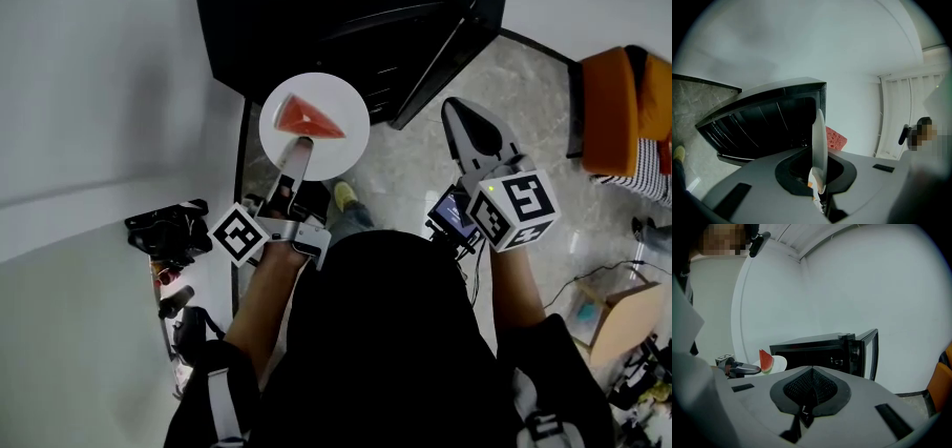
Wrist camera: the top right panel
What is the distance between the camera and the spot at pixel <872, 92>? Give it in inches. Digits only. 42.5
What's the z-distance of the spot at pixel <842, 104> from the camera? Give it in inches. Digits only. 38.3
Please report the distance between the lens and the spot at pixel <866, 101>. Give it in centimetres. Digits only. 106.8
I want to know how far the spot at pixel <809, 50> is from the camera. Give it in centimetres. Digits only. 40.2
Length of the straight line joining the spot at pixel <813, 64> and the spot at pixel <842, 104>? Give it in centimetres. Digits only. 69.6
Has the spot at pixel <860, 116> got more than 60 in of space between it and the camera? No.
